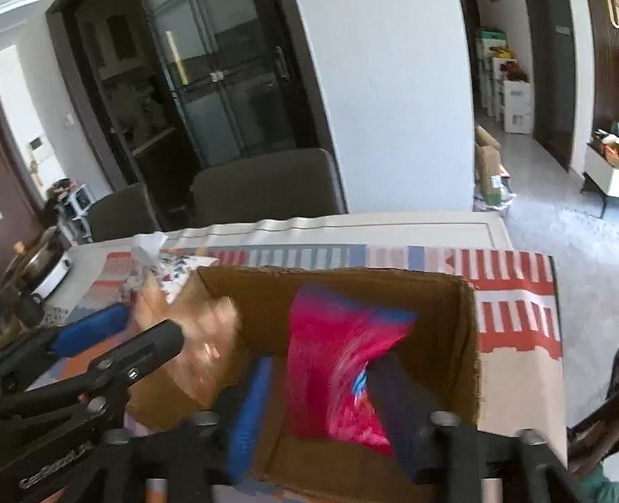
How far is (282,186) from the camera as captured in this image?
0.631 metres

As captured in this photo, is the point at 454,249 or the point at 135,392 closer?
the point at 135,392

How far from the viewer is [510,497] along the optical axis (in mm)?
43

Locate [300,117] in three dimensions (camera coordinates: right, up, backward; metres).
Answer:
(-0.045, 0.616, -1.304)

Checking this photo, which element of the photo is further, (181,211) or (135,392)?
(181,211)

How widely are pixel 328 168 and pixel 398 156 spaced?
74.5cm

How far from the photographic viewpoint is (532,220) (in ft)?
4.755

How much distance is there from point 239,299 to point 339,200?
0.383m

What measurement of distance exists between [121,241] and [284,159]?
0.574m

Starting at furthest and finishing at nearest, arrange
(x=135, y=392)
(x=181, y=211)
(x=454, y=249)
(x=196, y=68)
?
(x=181, y=211), (x=196, y=68), (x=454, y=249), (x=135, y=392)

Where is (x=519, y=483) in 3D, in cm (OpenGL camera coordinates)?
(4.9, -5.4, -4.3)

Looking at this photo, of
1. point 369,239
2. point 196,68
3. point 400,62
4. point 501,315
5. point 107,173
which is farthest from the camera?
point 107,173

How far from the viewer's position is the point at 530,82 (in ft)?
6.902

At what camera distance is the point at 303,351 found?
107 millimetres

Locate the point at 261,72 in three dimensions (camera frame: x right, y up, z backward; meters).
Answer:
(-0.225, 0.819, -1.201)

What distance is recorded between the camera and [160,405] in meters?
0.198

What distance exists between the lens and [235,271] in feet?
0.821

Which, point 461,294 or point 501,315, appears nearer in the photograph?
point 461,294

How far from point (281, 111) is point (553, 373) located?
4.583 ft

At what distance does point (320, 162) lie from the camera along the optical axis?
0.591 m

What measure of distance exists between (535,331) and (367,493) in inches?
10.15

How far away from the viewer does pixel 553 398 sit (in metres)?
0.209

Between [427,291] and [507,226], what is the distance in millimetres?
1645
